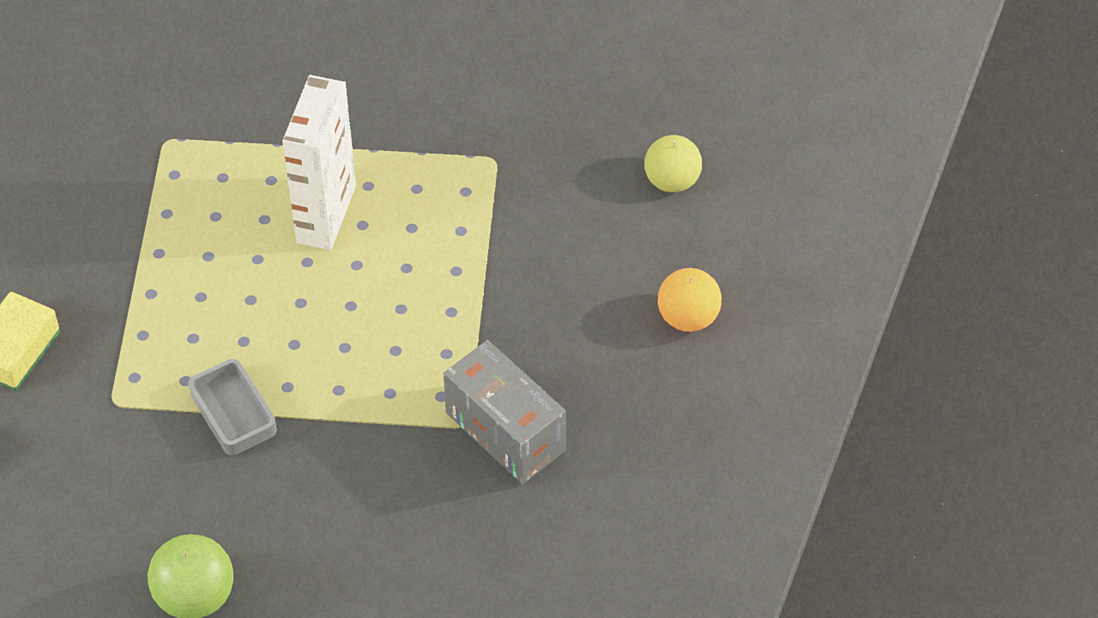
Kindly provide the distance between the box seen at 319,161 and the sponge seen at 23,337. I need it in cm. Answer in JSON.
=> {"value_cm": 36}
Measure the straight-line distance from the tray seen at 232,407 to point 484,390. I need it in cm. Answer in JSON.
=> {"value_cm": 27}
Can you tell how far the tray seen at 232,407 is from the camera, in cm? Answer in JSON.
=> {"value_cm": 282}
